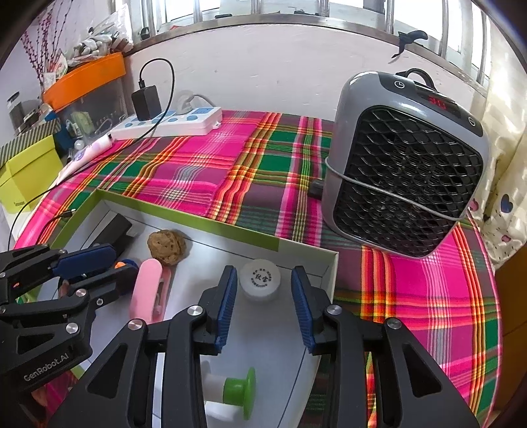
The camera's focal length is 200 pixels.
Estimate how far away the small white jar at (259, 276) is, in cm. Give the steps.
Real span: about 2.7 cm
Edges: (259, 258), (259, 301)
Apparent span = 301 - 258 = 43 px
Distance = focal length * real span / apparent span = 200 * 2.7 / 43 = 12.6 cm
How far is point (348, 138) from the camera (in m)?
0.105
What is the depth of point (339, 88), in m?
0.330
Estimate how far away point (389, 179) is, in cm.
10.3
